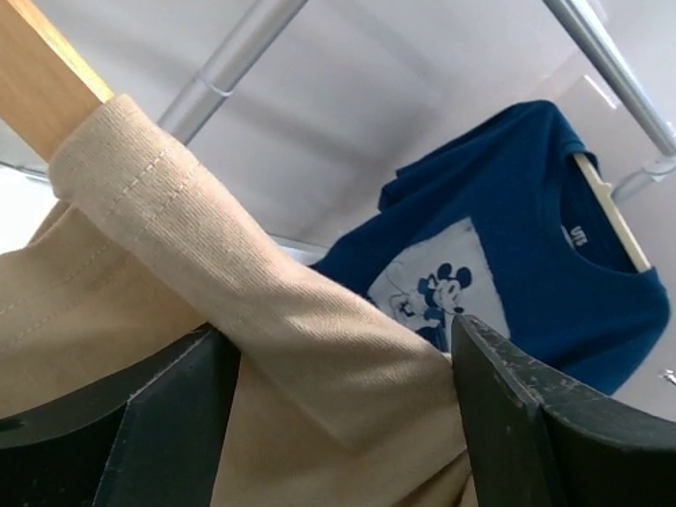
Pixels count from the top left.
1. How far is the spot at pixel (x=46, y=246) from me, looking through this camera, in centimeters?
15.4 centimeters.
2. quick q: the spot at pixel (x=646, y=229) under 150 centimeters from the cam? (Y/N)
Y.
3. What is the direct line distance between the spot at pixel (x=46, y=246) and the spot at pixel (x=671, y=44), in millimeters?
1033 millimeters.
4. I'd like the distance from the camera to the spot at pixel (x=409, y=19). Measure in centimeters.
63.1 centimeters.
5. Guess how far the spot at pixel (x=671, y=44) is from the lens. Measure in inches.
34.4 inches.
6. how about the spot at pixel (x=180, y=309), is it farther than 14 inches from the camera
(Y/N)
N.
